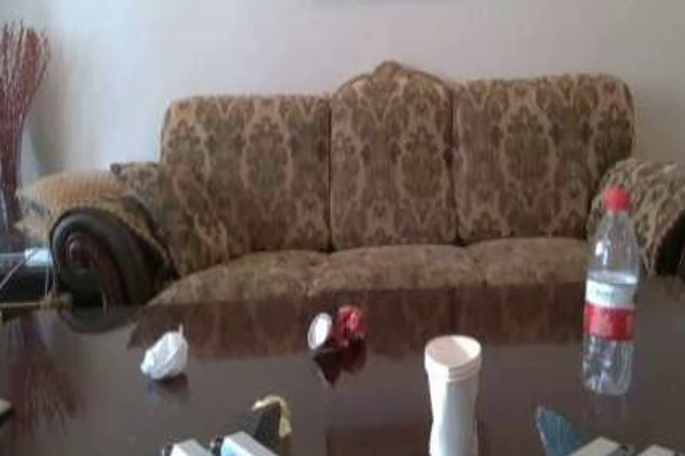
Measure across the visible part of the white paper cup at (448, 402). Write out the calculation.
Actual size ≈ 4.5 cm
Edges: (432, 402), (476, 402)
Apparent size = 476 − 432 = 44 px
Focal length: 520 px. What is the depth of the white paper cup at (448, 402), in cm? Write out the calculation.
Distance = focal length × actual size ÷ apparent size = 520 × 4.5 ÷ 44 = 53.2 cm
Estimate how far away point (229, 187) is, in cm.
221.6
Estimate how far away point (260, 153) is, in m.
2.22
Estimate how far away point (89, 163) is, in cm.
257.7
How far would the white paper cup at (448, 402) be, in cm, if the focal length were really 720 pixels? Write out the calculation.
Distance = focal length × actual size ÷ apparent size = 720 × 4.5 ÷ 44 = 73.6 cm
